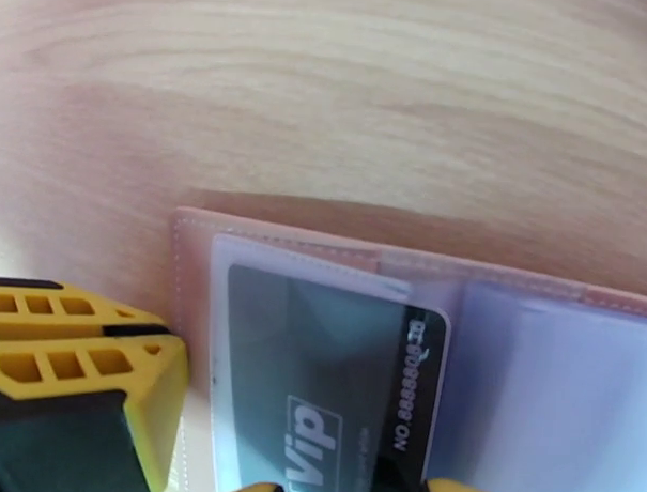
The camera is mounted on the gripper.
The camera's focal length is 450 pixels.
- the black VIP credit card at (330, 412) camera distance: 9.3 centimetres
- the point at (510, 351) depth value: 8.9 centimetres
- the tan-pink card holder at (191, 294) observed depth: 12.0 centimetres
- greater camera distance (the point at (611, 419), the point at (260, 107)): the point at (260, 107)
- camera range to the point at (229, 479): 11.7 centimetres
